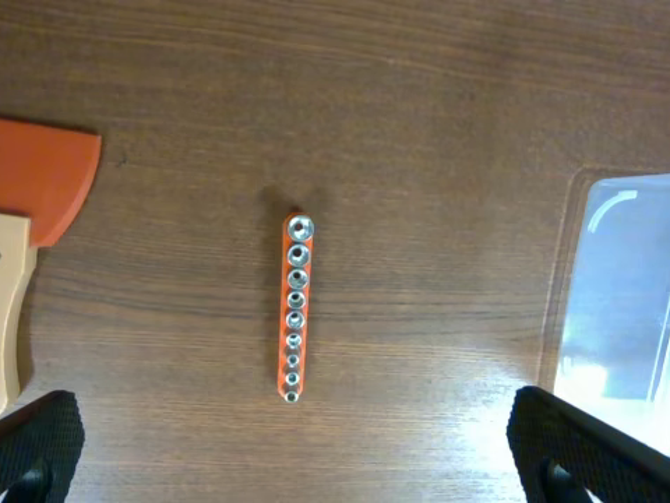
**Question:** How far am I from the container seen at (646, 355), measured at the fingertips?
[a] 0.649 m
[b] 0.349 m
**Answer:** [b]

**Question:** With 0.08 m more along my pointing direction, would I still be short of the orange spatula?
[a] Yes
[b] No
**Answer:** [a]

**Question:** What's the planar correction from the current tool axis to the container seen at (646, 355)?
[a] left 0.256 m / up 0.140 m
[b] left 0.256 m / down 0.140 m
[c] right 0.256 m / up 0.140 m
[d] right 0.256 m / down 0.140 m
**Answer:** [d]

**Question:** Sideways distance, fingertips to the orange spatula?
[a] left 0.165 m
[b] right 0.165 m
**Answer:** [a]

